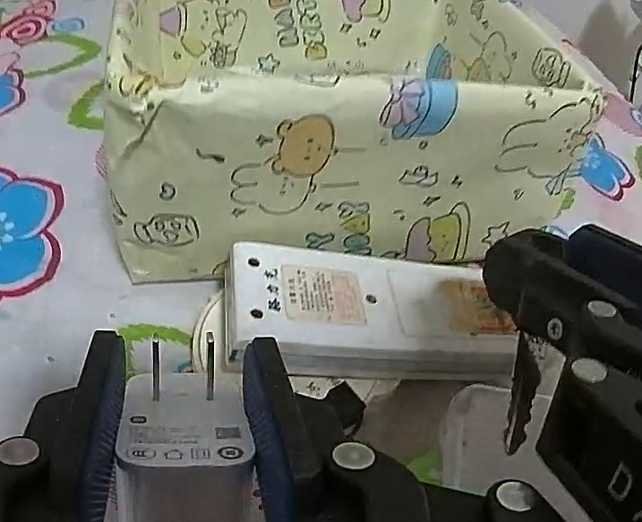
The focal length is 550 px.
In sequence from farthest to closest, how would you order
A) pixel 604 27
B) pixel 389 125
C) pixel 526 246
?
1. pixel 604 27
2. pixel 389 125
3. pixel 526 246

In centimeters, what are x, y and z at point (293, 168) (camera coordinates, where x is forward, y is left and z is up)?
(18.1, 0.9, 3.0)

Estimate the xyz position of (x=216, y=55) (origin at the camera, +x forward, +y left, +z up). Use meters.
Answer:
(0.295, 0.057, 0.117)

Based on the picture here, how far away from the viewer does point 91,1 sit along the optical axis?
390mm

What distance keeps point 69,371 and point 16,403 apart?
0.025 m

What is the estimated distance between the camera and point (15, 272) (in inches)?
8.44

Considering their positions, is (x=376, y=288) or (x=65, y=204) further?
(x=65, y=204)

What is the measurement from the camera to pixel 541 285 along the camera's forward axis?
13.5cm

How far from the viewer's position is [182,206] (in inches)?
7.22

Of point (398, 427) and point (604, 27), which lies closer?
point (398, 427)

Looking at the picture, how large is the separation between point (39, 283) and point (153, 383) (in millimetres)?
133

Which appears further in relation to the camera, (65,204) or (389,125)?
(65,204)

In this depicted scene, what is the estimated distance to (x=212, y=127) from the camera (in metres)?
0.159

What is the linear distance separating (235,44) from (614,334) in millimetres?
260

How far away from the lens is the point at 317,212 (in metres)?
0.203

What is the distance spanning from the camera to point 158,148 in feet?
0.530

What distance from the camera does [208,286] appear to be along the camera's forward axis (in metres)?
0.231

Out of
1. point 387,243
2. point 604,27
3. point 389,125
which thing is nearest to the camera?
point 389,125

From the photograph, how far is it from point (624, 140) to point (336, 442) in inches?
15.52

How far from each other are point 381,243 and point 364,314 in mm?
43

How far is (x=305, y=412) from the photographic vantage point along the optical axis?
97mm

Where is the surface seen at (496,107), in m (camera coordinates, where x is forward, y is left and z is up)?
(0.185, -0.065, 0.052)

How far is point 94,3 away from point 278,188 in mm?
320
